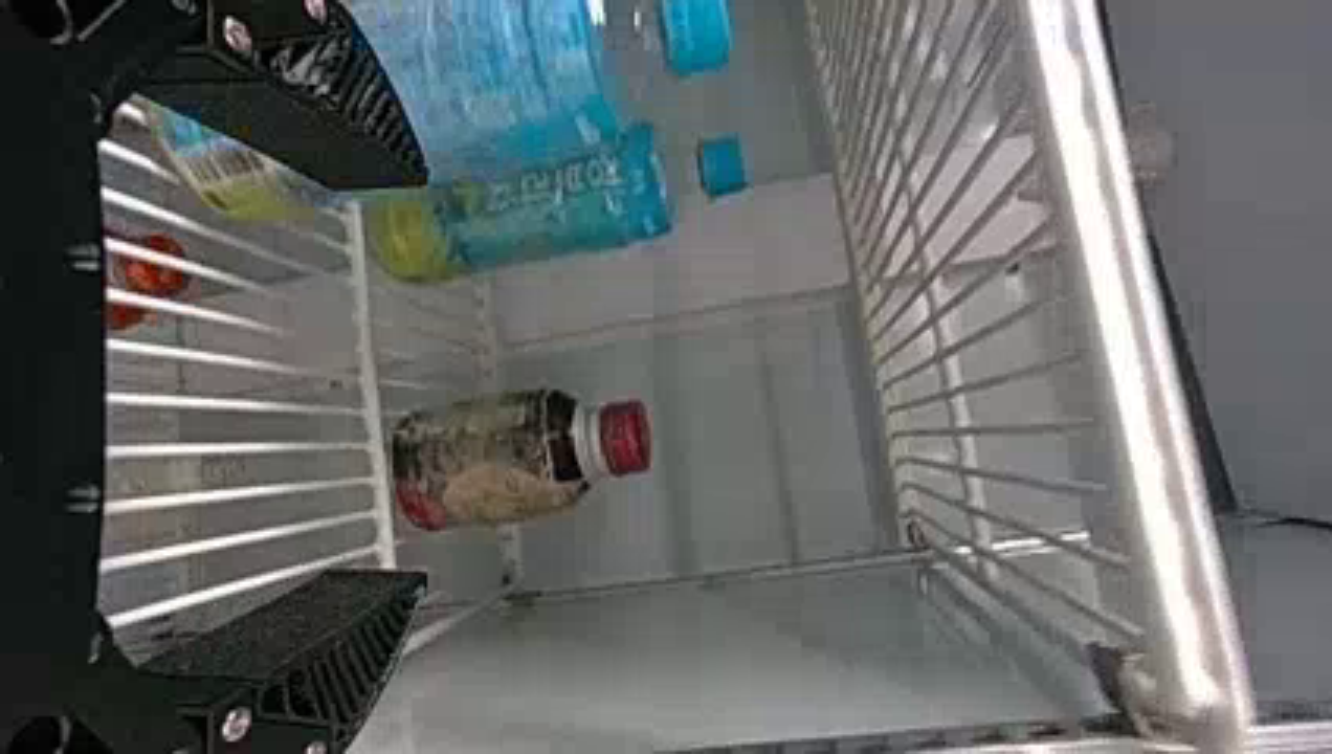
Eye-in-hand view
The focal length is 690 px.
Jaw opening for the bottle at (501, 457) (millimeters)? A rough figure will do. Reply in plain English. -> Somewhere near 64 millimeters.
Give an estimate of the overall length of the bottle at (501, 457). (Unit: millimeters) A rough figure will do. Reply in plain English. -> Around 130 millimeters, longest side.
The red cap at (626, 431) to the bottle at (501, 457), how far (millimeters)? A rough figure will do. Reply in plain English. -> roughly 63 millimeters
